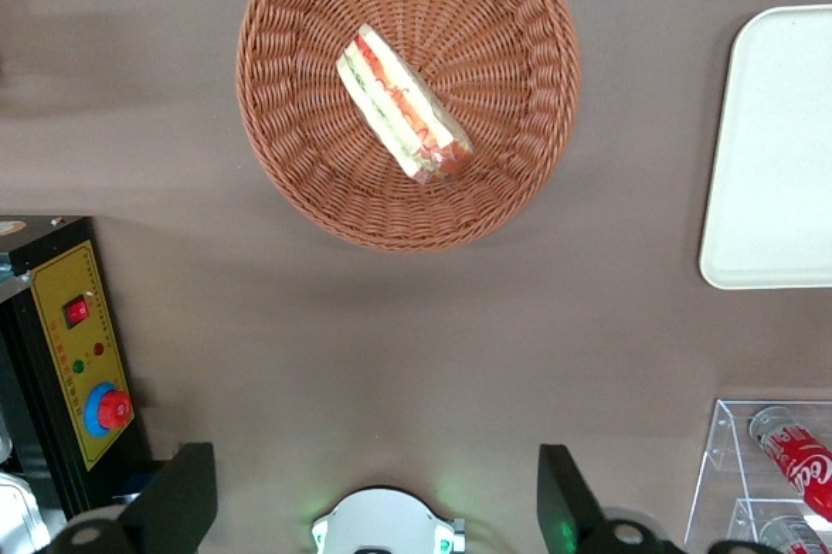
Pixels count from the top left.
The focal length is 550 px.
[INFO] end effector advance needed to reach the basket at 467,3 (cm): 35.5
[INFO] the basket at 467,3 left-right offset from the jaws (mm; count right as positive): 53
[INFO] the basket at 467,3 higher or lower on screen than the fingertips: higher
